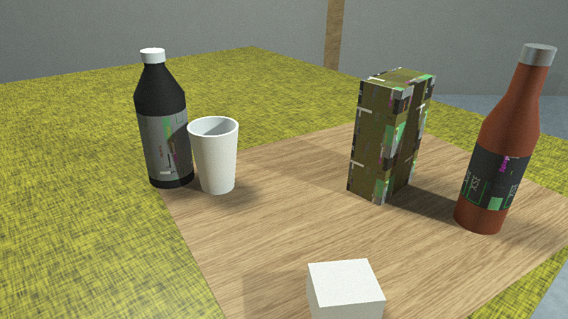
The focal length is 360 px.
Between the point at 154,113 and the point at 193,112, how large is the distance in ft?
1.083

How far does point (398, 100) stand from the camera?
432mm

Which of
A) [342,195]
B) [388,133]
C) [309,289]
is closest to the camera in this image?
[309,289]

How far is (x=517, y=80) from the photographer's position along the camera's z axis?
0.386 m

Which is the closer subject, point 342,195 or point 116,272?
point 116,272

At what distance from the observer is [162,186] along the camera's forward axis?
21.01 inches

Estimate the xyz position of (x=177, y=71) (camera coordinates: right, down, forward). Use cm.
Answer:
(-31.6, -26.1, 107.4)

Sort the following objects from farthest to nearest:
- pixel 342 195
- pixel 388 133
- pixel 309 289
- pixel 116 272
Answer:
pixel 342 195, pixel 388 133, pixel 116 272, pixel 309 289

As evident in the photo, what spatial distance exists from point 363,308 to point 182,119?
33.9 centimetres

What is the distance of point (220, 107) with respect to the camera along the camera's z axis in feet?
2.728

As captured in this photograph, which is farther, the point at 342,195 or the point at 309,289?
the point at 342,195

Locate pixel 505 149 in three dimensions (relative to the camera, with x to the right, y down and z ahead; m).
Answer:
(0.250, -0.012, 0.403)

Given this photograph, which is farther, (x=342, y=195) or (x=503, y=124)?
(x=342, y=195)

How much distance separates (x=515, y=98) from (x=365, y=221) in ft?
0.743

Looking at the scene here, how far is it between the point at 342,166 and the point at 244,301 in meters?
0.308

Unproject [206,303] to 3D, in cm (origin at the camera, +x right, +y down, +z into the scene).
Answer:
(-7.9, 14.5, 36.2)

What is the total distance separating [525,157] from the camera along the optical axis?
40.6cm

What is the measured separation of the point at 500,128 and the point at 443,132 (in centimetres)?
34.6

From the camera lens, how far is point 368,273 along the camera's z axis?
0.346 metres

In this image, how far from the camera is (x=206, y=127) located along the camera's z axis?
1.733 ft

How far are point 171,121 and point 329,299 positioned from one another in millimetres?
313

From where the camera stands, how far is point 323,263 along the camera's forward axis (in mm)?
357

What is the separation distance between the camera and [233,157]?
0.509m
